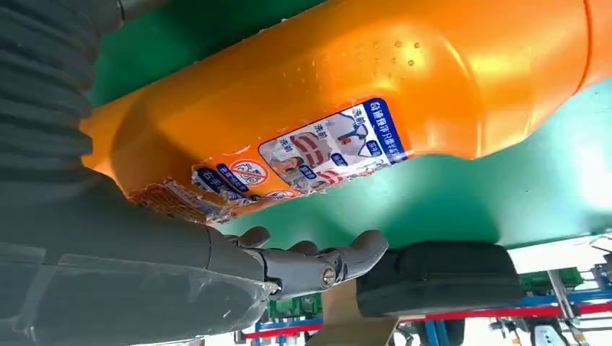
**Which one is more in the foreground, pixel (488, 298) or pixel (570, 120)?**
pixel (570, 120)

**Depth to pixel (533, 146), please. (in centimeters)**
22.7 cm

**What is the distance between the camera and pixel (547, 145)? (in centimeters)**
22.6 cm

**Is pixel (519, 293) more distant from the camera than 20 cm? Yes or no?**
yes

